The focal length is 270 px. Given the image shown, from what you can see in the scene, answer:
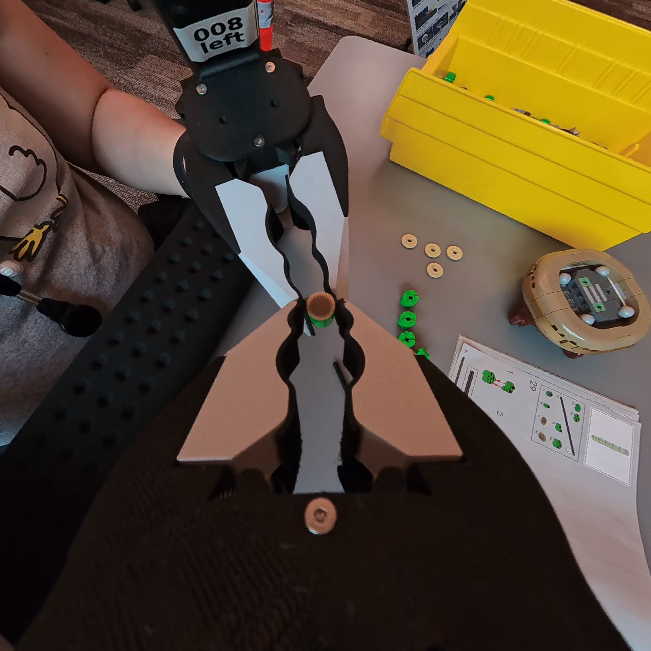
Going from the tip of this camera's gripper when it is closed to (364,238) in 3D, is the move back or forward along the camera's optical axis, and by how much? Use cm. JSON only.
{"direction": "forward", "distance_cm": 15.3}

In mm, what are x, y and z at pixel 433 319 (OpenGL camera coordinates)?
(110, 6, -279)

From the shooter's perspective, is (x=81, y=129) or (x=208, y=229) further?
(x=81, y=129)

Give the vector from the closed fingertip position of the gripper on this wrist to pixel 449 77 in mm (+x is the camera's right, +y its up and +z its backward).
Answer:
(174, 334, -229)

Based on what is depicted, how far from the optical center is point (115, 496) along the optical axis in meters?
0.057

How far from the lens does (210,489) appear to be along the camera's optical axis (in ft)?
0.190

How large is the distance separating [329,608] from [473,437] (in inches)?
1.88

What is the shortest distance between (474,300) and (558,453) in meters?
0.155

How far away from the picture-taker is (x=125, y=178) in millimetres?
320

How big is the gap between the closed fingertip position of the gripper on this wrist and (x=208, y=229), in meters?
0.186

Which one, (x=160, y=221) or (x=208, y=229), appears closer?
(x=208, y=229)

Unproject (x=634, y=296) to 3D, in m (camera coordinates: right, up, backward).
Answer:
(0.270, 0.025, -0.239)

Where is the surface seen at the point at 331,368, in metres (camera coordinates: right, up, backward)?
(0.005, -0.040, -0.256)

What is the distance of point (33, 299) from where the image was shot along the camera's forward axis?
0.756ft

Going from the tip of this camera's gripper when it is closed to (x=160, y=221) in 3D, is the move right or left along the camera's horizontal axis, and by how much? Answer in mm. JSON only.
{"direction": "left", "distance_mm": 256}

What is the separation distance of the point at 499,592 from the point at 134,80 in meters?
2.099

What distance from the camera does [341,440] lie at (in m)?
0.234

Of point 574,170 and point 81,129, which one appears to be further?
point 81,129

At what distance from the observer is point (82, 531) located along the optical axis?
0.052 meters

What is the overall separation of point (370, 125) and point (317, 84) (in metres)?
0.106

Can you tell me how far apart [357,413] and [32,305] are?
310mm

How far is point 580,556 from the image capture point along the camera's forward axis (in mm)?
207

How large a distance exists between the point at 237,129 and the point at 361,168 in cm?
22.5

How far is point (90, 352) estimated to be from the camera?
0.744ft

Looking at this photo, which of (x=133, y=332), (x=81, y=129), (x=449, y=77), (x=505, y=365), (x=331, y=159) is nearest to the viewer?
(x=331, y=159)

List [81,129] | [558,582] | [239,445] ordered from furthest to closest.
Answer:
[81,129] → [239,445] → [558,582]

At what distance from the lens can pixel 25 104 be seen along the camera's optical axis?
0.860ft
